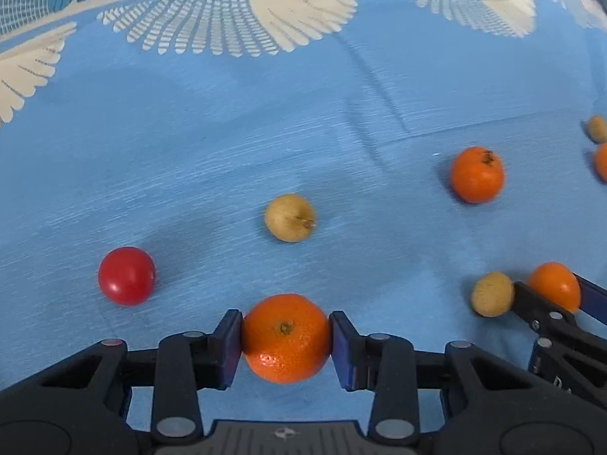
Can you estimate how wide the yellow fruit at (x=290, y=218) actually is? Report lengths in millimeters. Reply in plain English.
The real width of the yellow fruit at (x=290, y=218) is roughly 27 mm.

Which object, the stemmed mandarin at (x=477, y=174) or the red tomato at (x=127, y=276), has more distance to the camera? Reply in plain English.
Measured from the camera, the farther of the stemmed mandarin at (x=477, y=174) and the red tomato at (x=127, y=276) is the stemmed mandarin.

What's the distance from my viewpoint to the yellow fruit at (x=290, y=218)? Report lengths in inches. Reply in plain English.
From the lens, the yellow fruit at (x=290, y=218) is about 7.6 in away.

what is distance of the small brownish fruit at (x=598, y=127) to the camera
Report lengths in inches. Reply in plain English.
Seen from the camera, the small brownish fruit at (x=598, y=127) lies at a depth of 10.4 in.

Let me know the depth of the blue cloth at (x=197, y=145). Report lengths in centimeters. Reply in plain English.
The blue cloth at (x=197, y=145) appears at a camera distance of 22.7 cm.

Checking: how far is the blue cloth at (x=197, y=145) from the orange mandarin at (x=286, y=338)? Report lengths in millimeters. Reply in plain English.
Measured in 3D, the distance from the blue cloth at (x=197, y=145) to the orange mandarin at (x=286, y=338) is 147 mm.

